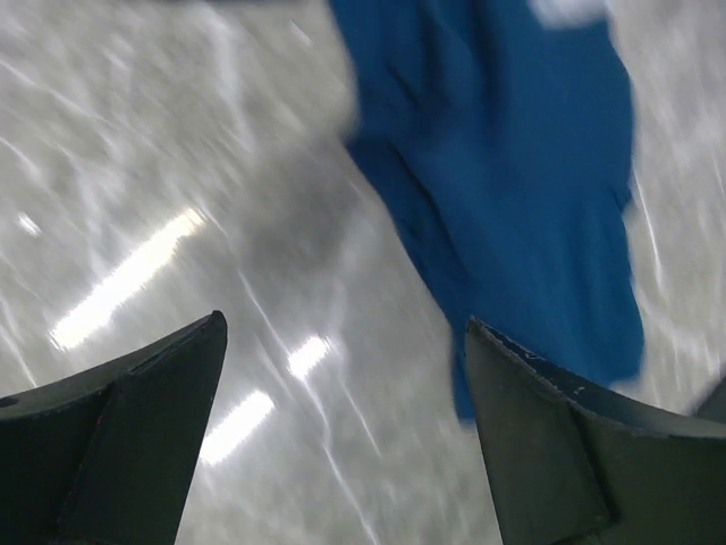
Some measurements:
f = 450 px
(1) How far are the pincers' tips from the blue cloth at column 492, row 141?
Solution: Approximately 170 millimetres.
